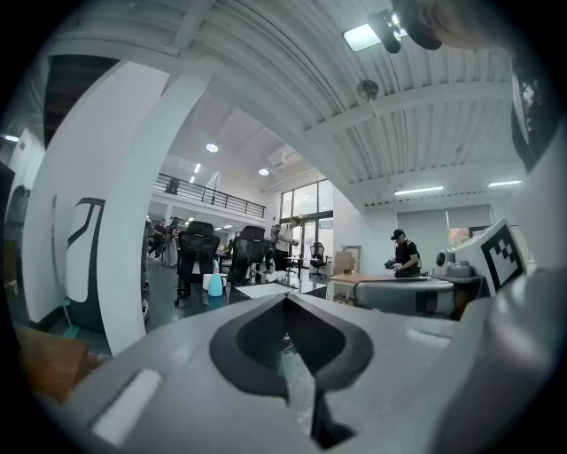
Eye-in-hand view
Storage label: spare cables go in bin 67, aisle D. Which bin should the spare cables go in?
Bin 67

Are the camera and the spray bottle at (216, 285) less than 2 metres apart?
yes

Can you see whether the surface at (263, 178) or the surface at (236, 152) is farther from the camera?
surface at (263, 178)

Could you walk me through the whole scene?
This is a bright, open indoor workspace with a white ribbed ceiling, long lights and an upper level behind a railing. Black office chairs and a light blue bottle are in the middle, and a person in a dark cap stands at a table on the right. Grey and black gripper parts fill the foreground.

What's the camera's distance to the surface at (348, 224)? I need it in meters. Digits only.
5.03

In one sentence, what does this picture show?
It is a fisheye view past a gripper into a large white workspace with office chairs, tables and a person in a dark cap.

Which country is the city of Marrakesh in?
Morocco

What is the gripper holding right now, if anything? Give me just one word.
Nothing

The surface at (251, 277) or the surface at (337, 155), which one's closer?
surface at (251, 277)

